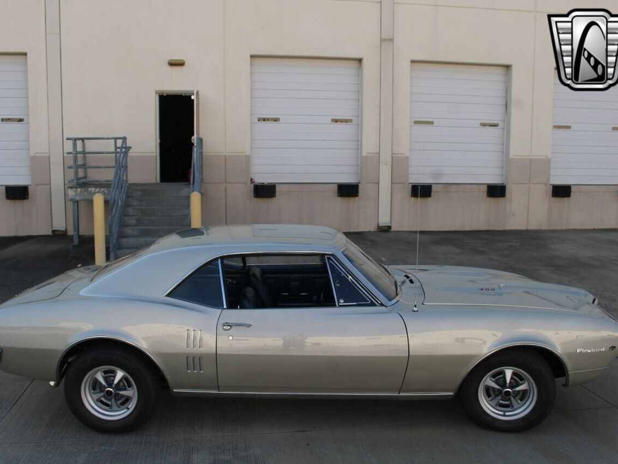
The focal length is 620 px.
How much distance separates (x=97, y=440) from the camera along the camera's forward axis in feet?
13.9

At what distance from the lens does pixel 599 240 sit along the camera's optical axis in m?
13.7

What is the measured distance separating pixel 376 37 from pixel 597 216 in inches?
279

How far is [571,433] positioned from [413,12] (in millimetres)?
11697

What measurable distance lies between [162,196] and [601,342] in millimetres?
9355

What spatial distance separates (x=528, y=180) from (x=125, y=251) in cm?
967

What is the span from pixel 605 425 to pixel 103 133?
37.9ft

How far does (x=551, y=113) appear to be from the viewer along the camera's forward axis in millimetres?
14998

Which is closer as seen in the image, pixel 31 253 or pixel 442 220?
pixel 31 253

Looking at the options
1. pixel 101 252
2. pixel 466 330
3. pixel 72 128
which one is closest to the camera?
pixel 466 330

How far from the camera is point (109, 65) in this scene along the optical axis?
13.3 metres

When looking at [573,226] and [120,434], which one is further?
[573,226]

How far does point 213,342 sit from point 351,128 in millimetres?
10873

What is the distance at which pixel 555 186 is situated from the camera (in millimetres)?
15164

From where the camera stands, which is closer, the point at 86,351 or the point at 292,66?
the point at 86,351

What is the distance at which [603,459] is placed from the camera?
4.03m

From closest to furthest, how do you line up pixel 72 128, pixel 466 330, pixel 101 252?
pixel 466 330
pixel 101 252
pixel 72 128

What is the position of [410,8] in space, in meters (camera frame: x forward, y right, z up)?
(14.18, 2.32, 5.08)

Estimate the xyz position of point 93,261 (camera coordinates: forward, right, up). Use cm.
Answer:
(1078, -376, -51)

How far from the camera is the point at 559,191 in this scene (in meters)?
15.1

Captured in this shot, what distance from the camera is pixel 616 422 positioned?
4619 millimetres

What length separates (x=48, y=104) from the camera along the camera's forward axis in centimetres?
1321

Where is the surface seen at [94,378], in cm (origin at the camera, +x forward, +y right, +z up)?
(427, -148, -101)
